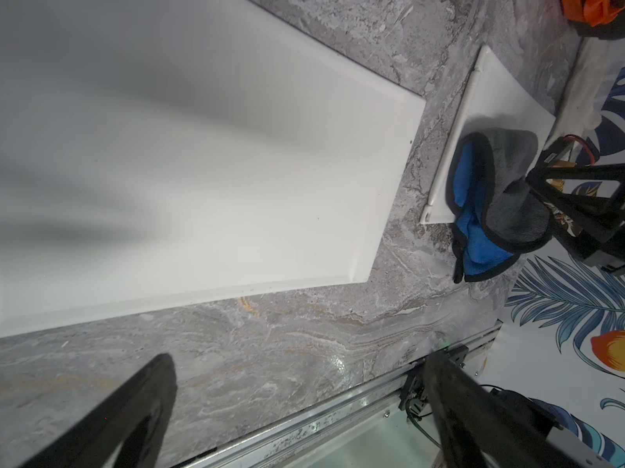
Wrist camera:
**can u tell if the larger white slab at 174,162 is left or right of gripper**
left

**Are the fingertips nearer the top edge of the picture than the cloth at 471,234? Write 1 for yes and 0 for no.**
0

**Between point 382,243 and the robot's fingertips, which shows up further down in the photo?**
the robot's fingertips

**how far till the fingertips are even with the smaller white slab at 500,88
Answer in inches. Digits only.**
9.1

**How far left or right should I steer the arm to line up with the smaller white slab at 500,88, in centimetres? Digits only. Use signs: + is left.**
-19.9

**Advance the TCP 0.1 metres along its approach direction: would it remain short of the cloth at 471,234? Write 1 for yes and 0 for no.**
1

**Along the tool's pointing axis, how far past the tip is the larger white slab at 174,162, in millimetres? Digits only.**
65

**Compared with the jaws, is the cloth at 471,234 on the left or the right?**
right

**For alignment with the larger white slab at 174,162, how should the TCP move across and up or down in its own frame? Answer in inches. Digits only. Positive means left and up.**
[2.5, 2.2]

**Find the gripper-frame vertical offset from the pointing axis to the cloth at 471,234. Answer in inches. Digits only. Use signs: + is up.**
-2.4

